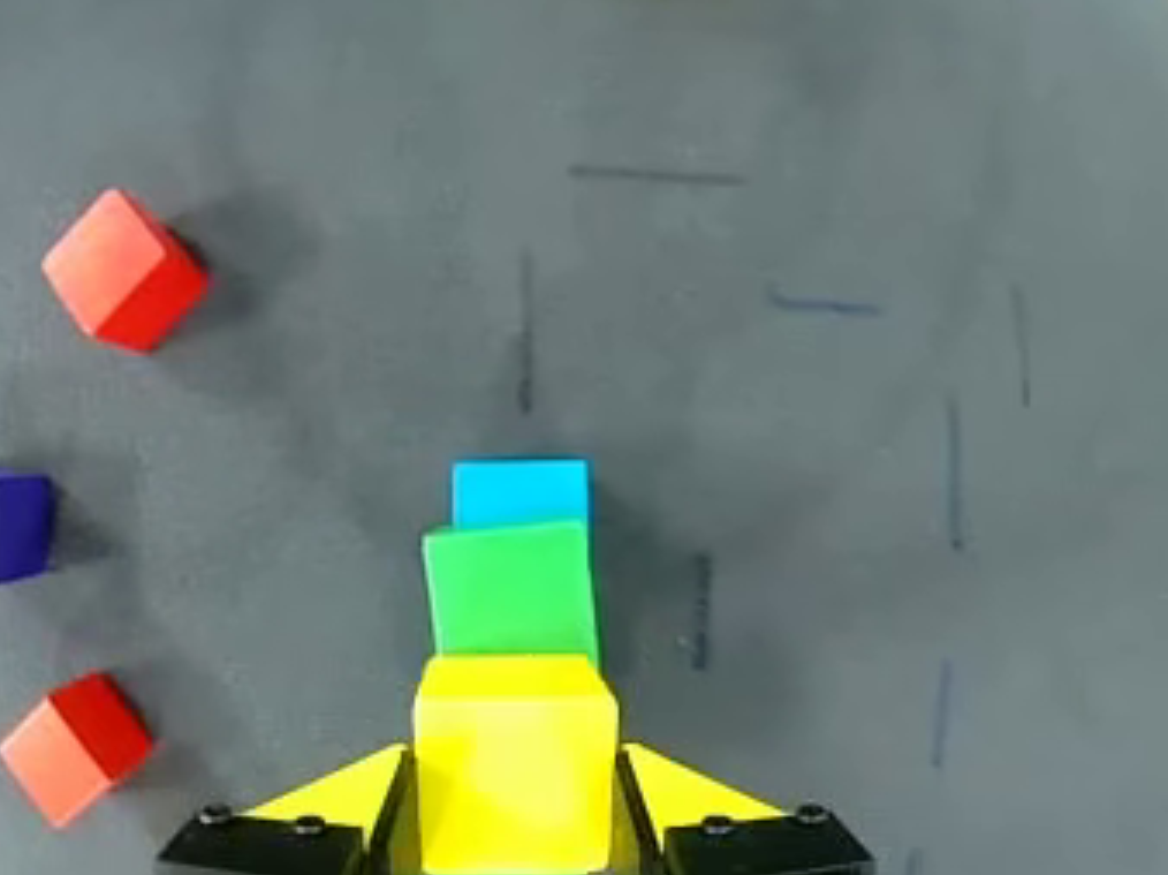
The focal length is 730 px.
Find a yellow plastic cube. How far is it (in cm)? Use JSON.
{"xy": [513, 731], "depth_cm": 9.8}
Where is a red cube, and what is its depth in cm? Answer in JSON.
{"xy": [122, 274], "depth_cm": 15.6}
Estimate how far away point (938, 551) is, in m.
0.20
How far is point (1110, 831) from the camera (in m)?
0.20
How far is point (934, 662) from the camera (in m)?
0.20
